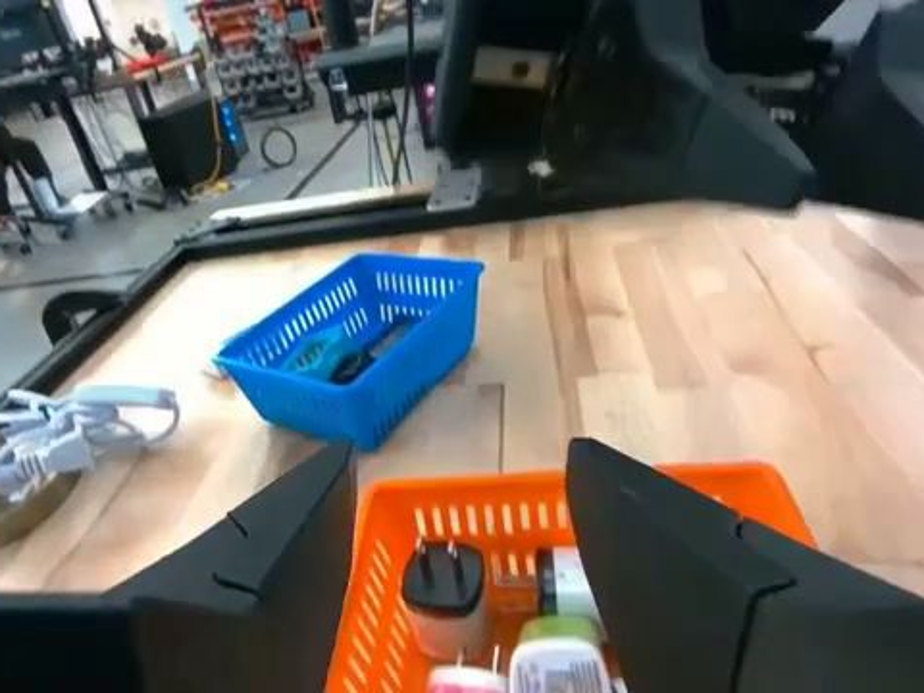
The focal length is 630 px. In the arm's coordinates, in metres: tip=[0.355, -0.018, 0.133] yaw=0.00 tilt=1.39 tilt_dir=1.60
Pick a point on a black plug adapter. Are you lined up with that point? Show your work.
Black plug adapter: at (443, 580)
Where the gripper would land if lowered vertically: below the picture
Gap right in the picture ≈ -0.019 m
Gap up in the picture ≈ 0.071 m
Picture right, in the arm's axes = (cos(yaw), sin(yaw)) = (cos(0.00), sin(0.00)) = (1.000, 0.000)
Picture up, in the arm's axes = (-sin(yaw), cos(yaw)) = (0.000, 1.000)
Move = gap right × picture right + gap up × picture up = -0.019 × (1.000, 0.000) + 0.071 × (0.000, 1.000) = (-0.019, 0.071) m
New position = tip + move = (0.355, -0.018) + (-0.019, 0.071) = (0.336, 0.053) m
Distance to move = √((-0.019)² + 0.071²) = 0.073 m
Lined up (within 0.02 m)? 0.073 ≥ 0.02, so no
